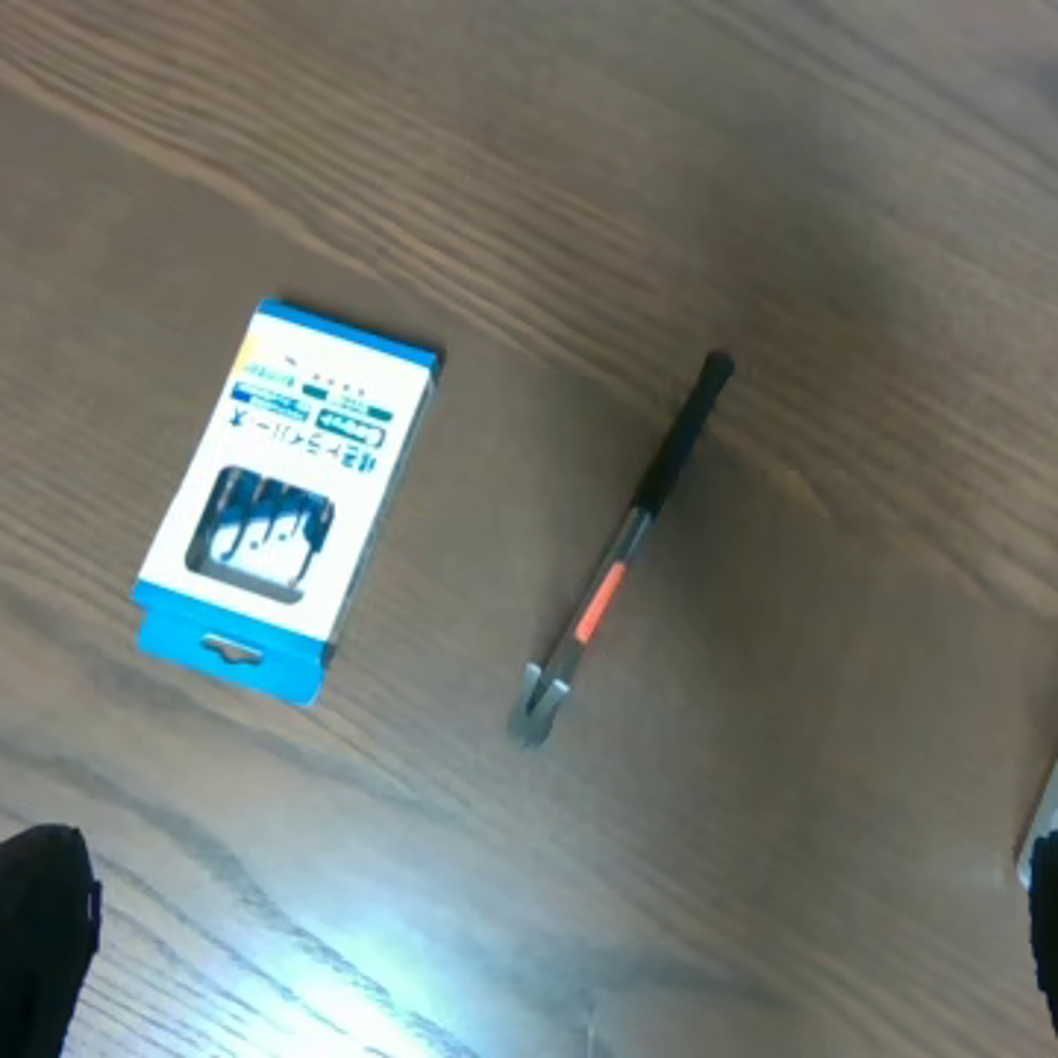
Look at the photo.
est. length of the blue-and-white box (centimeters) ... 15.1
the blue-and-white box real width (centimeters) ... 7.8
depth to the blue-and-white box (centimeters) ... 37.4
